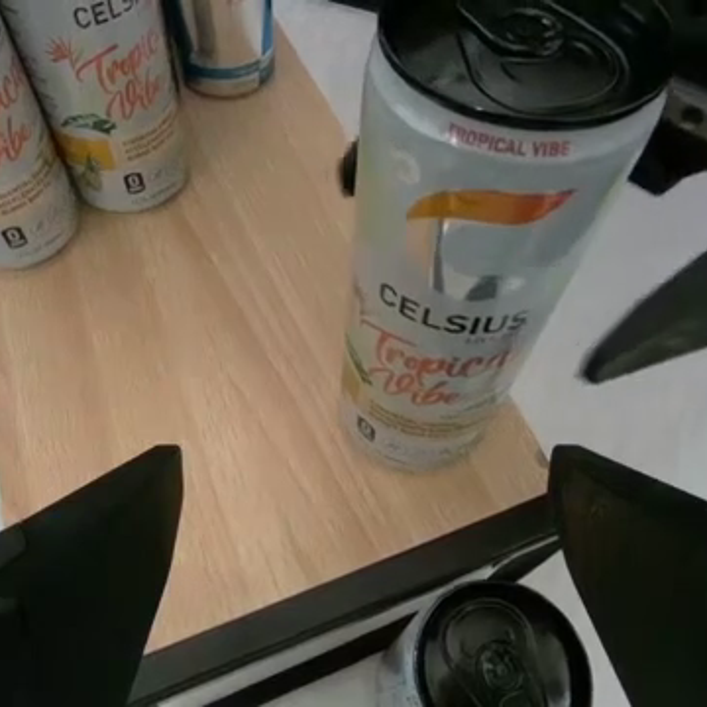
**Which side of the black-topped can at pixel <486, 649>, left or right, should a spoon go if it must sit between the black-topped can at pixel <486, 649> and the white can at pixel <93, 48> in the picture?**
Left

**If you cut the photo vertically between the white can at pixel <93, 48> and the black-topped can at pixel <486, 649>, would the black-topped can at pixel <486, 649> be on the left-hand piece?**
No

